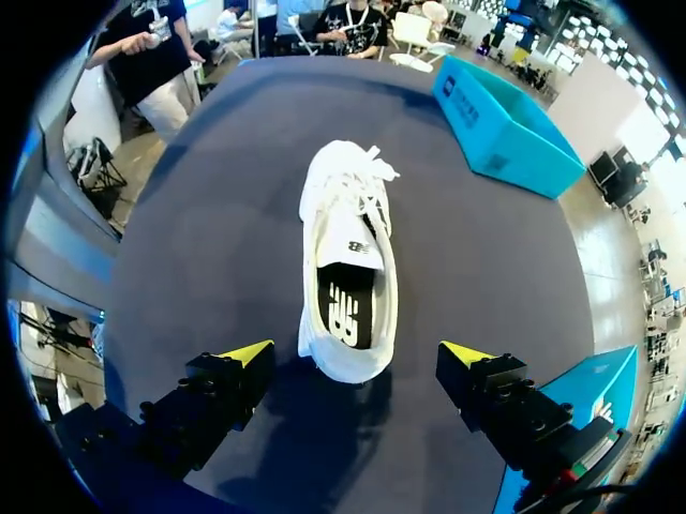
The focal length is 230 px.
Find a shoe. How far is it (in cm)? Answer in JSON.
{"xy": [348, 320], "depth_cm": 20.9}
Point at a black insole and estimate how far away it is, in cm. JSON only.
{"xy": [346, 286], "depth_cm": 22.0}
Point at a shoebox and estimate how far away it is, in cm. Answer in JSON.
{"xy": [510, 141], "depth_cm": 28.3}
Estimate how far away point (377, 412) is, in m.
0.210
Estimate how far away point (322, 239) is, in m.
0.180
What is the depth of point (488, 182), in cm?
37.1
